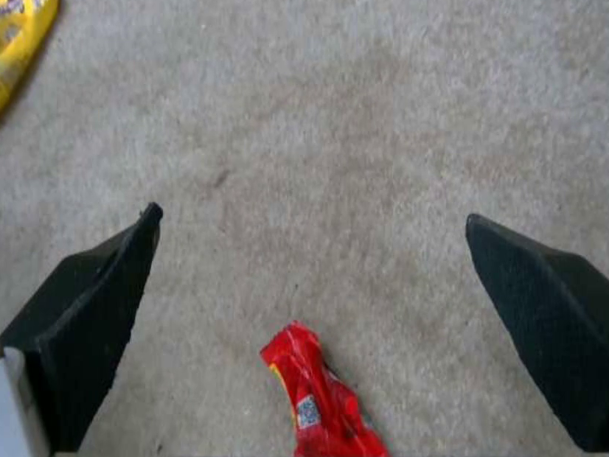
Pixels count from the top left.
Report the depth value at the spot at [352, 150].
268 mm
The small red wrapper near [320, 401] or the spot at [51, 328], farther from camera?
The small red wrapper near [320, 401]
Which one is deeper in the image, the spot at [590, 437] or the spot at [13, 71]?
The spot at [13, 71]
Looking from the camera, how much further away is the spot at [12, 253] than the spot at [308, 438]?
76 mm
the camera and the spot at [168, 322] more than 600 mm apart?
No
